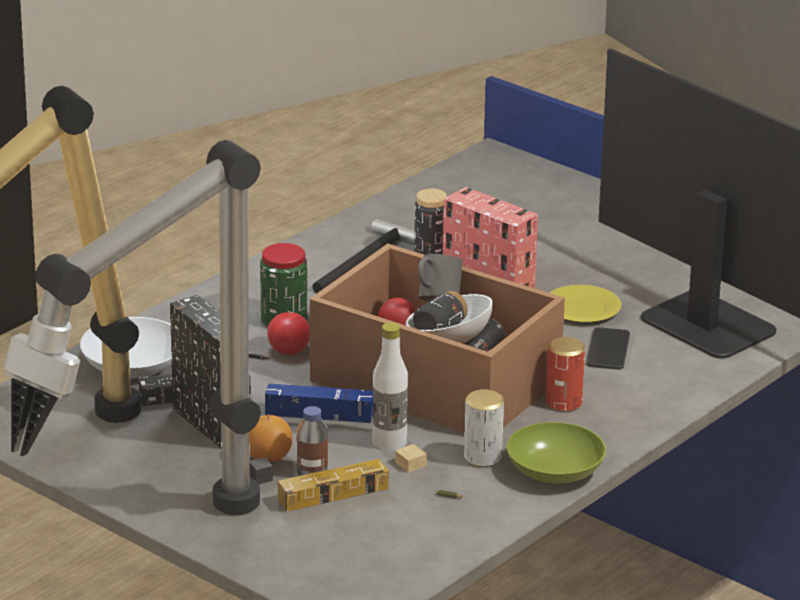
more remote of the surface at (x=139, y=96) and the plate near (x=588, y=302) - the surface at (x=139, y=96)
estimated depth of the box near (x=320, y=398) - 5.0 m
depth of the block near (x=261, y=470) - 4.8 m
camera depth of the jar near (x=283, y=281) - 5.2 m
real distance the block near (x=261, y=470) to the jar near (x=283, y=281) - 0.5 m
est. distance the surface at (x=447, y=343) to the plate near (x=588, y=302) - 0.6 m
